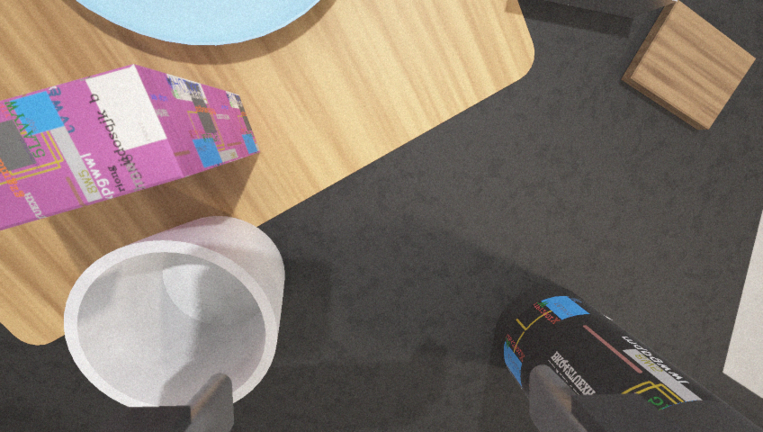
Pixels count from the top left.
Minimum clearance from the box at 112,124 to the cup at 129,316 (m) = 0.02
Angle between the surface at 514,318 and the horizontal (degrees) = 89
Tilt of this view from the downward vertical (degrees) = 16
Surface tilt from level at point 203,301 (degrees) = 0
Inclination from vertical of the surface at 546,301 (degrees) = 1
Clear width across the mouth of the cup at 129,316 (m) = 0.07
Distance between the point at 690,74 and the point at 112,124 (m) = 0.28
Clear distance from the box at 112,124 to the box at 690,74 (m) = 0.21
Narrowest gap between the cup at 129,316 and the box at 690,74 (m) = 0.23
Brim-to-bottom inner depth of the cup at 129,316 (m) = 0.06
